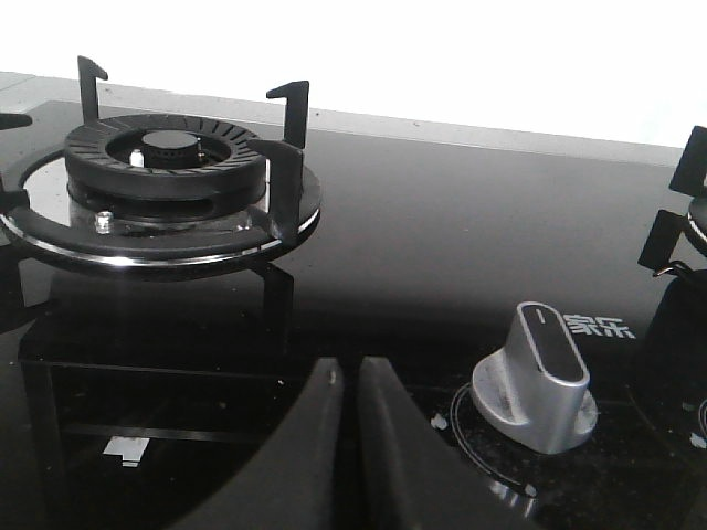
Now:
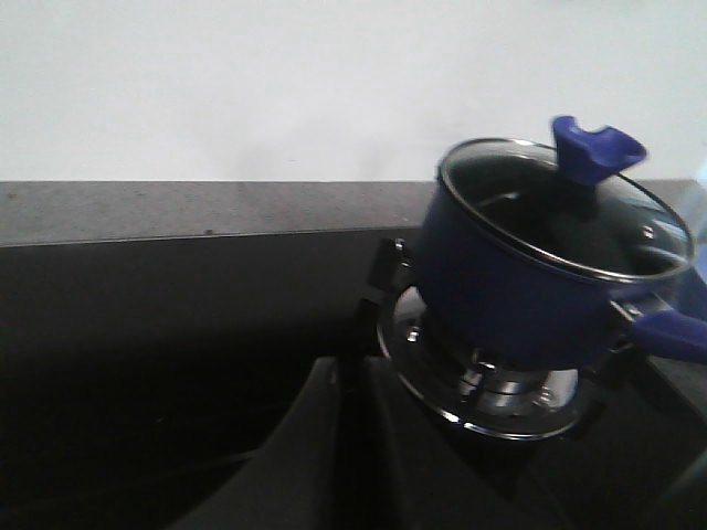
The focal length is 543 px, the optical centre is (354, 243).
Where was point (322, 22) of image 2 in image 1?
out of view
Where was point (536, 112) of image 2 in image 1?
out of view
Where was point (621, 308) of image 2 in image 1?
out of view
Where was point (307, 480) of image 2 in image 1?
on the gripper
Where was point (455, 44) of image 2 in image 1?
out of view
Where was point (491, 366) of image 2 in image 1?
out of view
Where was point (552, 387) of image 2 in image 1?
out of view
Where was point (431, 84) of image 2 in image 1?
out of view
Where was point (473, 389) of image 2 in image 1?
out of view
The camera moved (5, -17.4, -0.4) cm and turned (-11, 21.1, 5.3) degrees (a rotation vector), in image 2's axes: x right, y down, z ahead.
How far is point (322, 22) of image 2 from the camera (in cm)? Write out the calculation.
Match in image 1: out of view, so can't triangulate
Depth ≈ 49.7 cm
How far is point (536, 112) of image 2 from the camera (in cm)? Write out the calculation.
Match in image 1: out of view, so can't triangulate
Depth ≈ 66.2 cm
